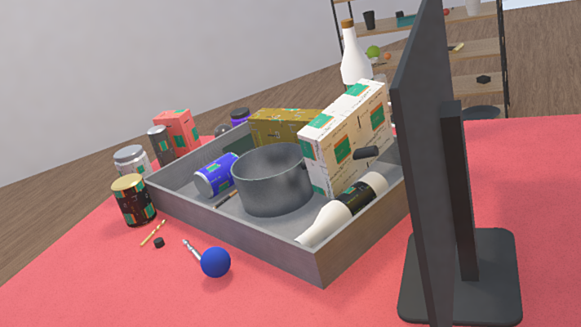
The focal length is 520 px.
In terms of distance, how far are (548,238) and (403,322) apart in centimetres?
28.6

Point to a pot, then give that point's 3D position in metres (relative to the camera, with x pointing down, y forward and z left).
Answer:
(281,186), at (0.048, 1.062, 0.019)

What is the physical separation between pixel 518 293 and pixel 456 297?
0.274 feet

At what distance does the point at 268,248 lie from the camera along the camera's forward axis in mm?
931

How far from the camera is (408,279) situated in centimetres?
81.8

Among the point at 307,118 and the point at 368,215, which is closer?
the point at 368,215

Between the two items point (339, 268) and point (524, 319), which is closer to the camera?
point (524, 319)

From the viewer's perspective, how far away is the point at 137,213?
1.182 metres

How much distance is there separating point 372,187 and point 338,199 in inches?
3.00

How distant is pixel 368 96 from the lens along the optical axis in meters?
0.999

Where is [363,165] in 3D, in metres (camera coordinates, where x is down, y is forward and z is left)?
(0.004, 1.050, -0.148)

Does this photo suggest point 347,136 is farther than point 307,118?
No

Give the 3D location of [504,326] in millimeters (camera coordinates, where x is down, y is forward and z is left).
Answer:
(217, 701, -285)

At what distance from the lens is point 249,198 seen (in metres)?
1.090

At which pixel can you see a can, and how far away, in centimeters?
(161, 145), 138.7 centimeters

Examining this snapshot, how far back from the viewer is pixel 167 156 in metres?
1.404

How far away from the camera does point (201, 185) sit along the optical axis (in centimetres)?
122.3

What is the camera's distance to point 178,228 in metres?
1.154

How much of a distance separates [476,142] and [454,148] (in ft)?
1.742
